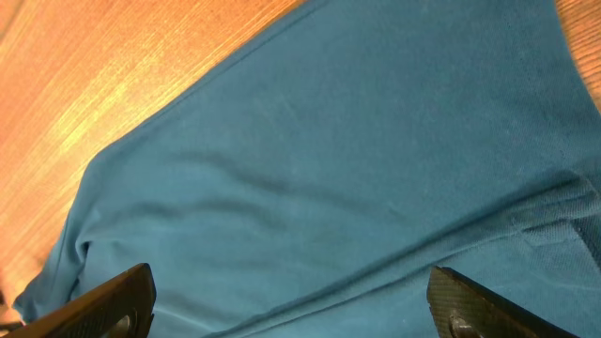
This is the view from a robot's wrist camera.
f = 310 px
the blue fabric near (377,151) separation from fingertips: 15.6 centimetres.
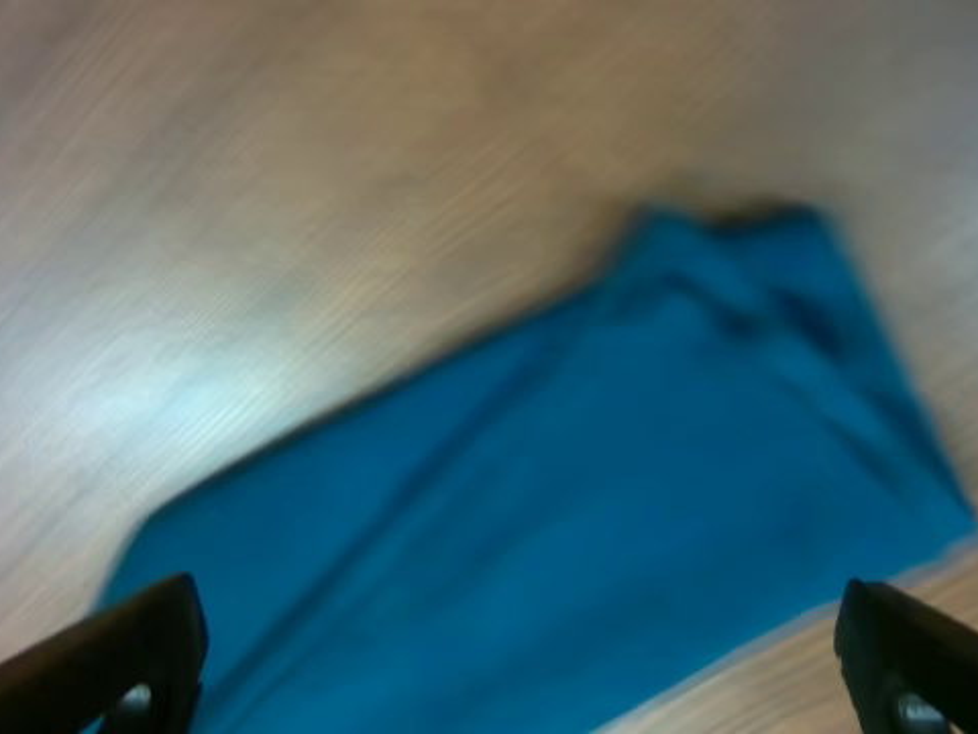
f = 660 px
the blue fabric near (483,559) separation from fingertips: 16.9 centimetres.
